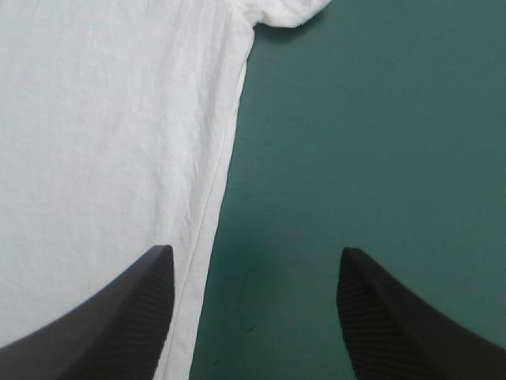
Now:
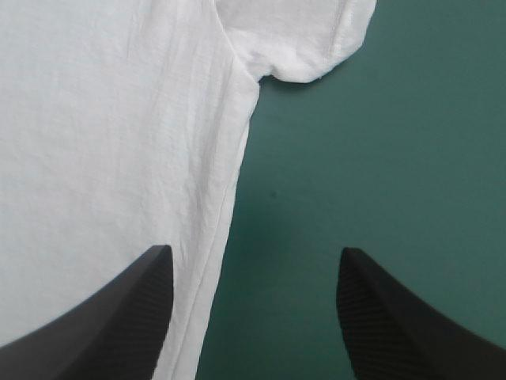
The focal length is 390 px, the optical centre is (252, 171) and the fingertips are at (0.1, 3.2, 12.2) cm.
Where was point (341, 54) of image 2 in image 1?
[318, 3]
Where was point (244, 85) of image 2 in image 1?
[241, 29]
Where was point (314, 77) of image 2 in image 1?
[298, 22]
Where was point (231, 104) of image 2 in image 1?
[231, 46]
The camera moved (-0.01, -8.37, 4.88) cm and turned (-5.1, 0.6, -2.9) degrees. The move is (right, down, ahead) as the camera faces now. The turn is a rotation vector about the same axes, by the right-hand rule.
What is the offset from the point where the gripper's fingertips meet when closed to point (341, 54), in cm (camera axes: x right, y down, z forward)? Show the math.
Same point in image 1: (318, 3)
Lens distortion: small
With the camera's turn undone = (318, 3) rotated by (5.1, -0.6, 2.9) degrees = (326, -36)
Shift in y = -36 − 54 = -90 px
Pixels from centre = -36 − 171 = -207 px
Depth = (focal length × move down − pixels from centre × move ahead) / shift = (390 × (-8.37) − (-207) × 4.88) / (-90) = (-3264.3 − (-1010.16)) / (-90) = -2254.14 / (-90) = 25.0 cm
Right of the camera = (x − centre x) × depth / focal length = (341 − 252) × 25.0 / 390 = 5.7 cm
Down from the camera = (y − centre y) × depth / focal length = (54 − 171) × 25.0 / 390 = -7.5 cm
From the fingertips = (right, down, depth) − fingertips = (5.7, -7.5, 25.0) − (0.1, 3.2, 12.2) = (5.6, -10.7, 12.8) cm
Between the fingers? no
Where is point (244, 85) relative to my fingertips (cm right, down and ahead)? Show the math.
Same point in image 1: (241, 29)
Lens distortion: small
With the camera's turn undone = (241, 29) rotated by (5.1, -0.6, 2.9) degrees = (245, -12)
Shift in y = -12 − 85 = -97 px
Pixels from centre = -12 − 171 = -183 px
Depth = (focal length × move down − pixels from centre × move ahead) / shift = (390 × (-8.37) − (-183) × 4.88) / (-97) = (-3264.3 − (-893.04)) / (-97) = -2371.26 / (-97) = 24.4 cm
Right of the camera = (x − centre x) × depth / focal length = (244 − 252) × 24.4 / 390 = -0.5 cm
Down from the camera = (y − centre y) × depth / focal length = (85 − 171) × 24.4 / 390 = -5.4 cm
From the fingertips = (right, down, depth) − fingertips = (-0.5, -5.4, 24.4) − (0.1, 3.2, 12.2) = (-0.6, -8.6, 12.2) cm
Between the fingers? no
